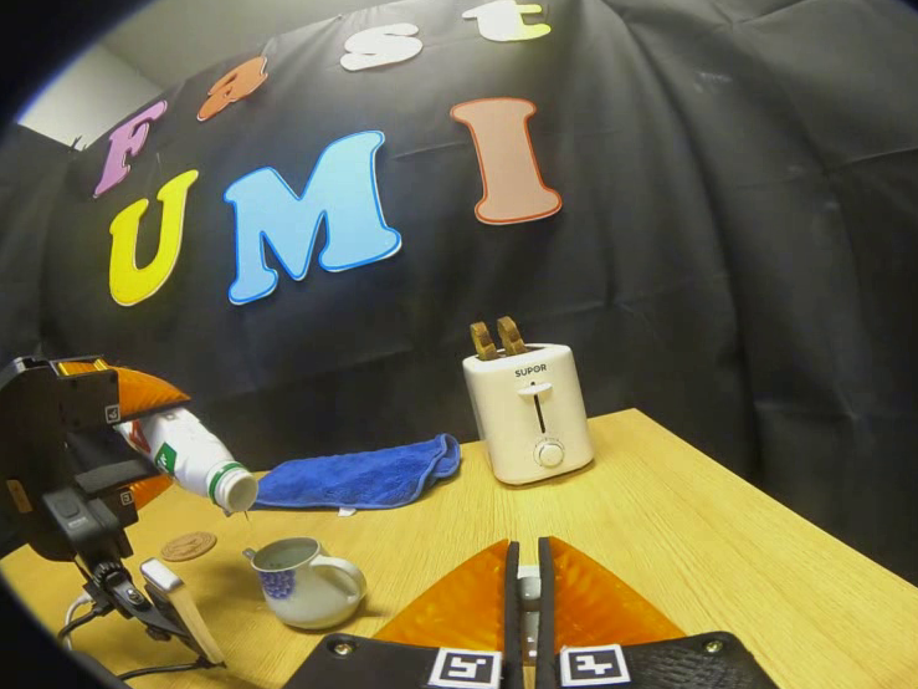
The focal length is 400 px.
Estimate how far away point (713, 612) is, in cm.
16.8
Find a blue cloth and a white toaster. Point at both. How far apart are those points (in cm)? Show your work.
Blue cloth: pixel (379, 478), depth ≈ 47.5 cm
White toaster: pixel (528, 403), depth ≈ 43.6 cm
Offset in the image plane ≈ 22.2 cm
Depth offset = 47.5 - 43.6 = 3.9 cm
Distance = √(offset in the image plane² + depth offset²) = √(22.2² + 3.9²) = 22.5 cm
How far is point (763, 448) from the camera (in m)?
0.512
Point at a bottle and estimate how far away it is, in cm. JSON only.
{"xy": [191, 469], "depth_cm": 19.4}
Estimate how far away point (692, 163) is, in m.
0.547
